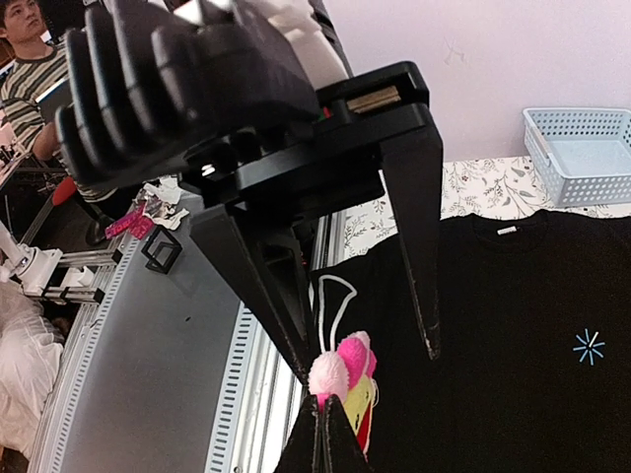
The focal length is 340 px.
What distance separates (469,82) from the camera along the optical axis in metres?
0.542

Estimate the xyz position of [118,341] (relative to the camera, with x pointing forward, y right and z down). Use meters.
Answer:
(0.564, -0.392, 0.211)

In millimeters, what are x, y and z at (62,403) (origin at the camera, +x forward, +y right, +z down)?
(496, -526, 349)

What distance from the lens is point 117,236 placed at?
788 millimetres

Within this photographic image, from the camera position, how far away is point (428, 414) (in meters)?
0.362

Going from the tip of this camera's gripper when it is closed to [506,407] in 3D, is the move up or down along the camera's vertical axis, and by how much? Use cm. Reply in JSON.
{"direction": "down", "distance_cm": 16.2}

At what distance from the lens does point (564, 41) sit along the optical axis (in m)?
0.430

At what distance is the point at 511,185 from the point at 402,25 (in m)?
0.350

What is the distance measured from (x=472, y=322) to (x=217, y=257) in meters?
0.405

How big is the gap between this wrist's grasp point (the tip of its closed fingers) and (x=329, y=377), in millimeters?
10

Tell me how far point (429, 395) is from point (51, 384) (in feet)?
2.440

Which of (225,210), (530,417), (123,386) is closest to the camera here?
(225,210)

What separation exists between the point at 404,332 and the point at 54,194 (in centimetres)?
259.9

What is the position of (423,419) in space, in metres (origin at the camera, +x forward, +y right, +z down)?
(0.360, 0.132, 0.228)

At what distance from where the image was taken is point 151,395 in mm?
473

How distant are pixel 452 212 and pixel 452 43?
0.303 metres

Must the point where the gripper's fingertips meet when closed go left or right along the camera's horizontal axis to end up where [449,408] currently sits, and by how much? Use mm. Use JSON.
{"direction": "right", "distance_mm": 163}

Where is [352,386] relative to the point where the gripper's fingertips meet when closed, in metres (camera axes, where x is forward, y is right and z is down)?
(0.010, 0.011, -0.002)

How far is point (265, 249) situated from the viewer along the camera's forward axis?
142mm

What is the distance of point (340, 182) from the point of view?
0.149 m

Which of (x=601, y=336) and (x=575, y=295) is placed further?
(x=575, y=295)

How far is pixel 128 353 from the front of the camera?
0.539 m

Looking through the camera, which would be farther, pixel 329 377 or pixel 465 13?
pixel 465 13

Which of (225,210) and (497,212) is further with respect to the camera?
(497,212)

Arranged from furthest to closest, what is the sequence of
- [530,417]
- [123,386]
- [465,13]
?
1. [123,386]
2. [465,13]
3. [530,417]

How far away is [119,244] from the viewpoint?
2.494 ft

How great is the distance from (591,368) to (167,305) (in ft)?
2.313
